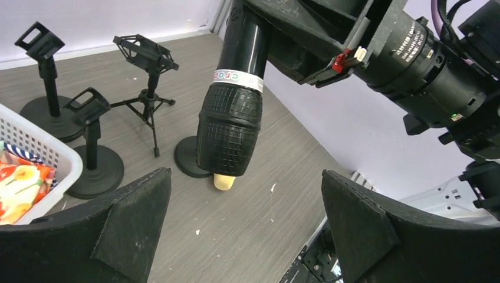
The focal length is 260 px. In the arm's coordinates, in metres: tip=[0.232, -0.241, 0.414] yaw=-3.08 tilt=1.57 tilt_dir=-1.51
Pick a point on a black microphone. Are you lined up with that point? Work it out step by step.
Black microphone: at (232, 108)
Where the gripper would land if lowered vertically: below the image
Gap right in the image ≈ -0.015 m
Gap up in the image ≈ 0.038 m
Image right, in the arm's axes = (cos(yaw), sin(yaw)) = (cos(-3.08), sin(-3.08)) = (-0.998, -0.062)
Image up, in the arm's axes = (-sin(yaw), cos(yaw)) = (0.062, -0.998)
Move = gap right × image right + gap up × image up = -0.015 × (-0.998, -0.062) + 0.038 × (0.062, -0.998) = (0.017, -0.037) m
Goal = tip + move = (0.232, -0.241) + (0.017, -0.037) = (0.249, -0.278) m
Distance to move = √(0.017² + (-0.037)²) = 0.041 m
Lined up (within 0.02 m)? 0.041 ≥ 0.02, so no
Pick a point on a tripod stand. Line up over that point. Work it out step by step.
Tripod stand: at (151, 58)
Where the gripper would land if lowered vertically: below the image
Gap right in the image ≈ -0.091 m
Gap up in the image ≈ 0.229 m
Image right, in the arm's axes = (cos(yaw), sin(yaw)) = (cos(-3.08), sin(-3.08)) = (-0.998, -0.062)
Image up, in the arm's axes = (-sin(yaw), cos(yaw)) = (0.062, -0.998)
Move = gap right × image right + gap up × image up = -0.091 × (-0.998, -0.062) + 0.229 × (0.062, -0.998) = (0.105, -0.223) m
Goal = tip + move = (0.232, -0.241) + (0.105, -0.223) = (0.337, -0.464) m
Distance to move = √(0.105² + (-0.223)²) = 0.246 m
Lined up before moving (within 0.02 m)? 0.246 ≥ 0.02, so no
